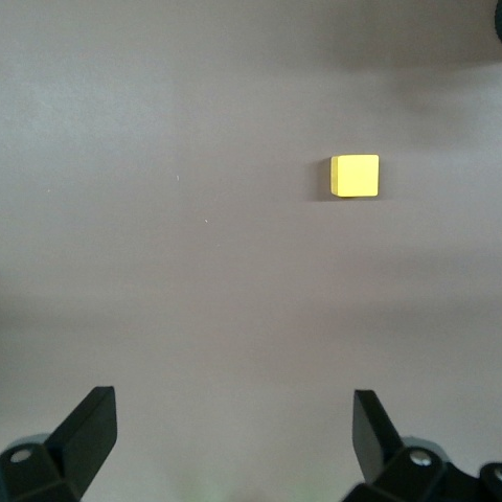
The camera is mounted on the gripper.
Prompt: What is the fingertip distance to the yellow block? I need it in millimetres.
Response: About 379 millimetres straight-line.

